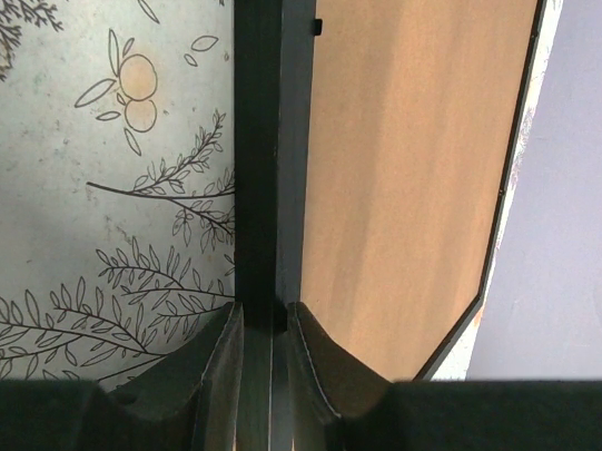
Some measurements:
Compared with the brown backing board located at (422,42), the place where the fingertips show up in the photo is lower.
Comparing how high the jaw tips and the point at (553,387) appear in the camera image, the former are higher.
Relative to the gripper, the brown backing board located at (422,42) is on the right.
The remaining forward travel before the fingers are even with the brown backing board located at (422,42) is 4.4 in.
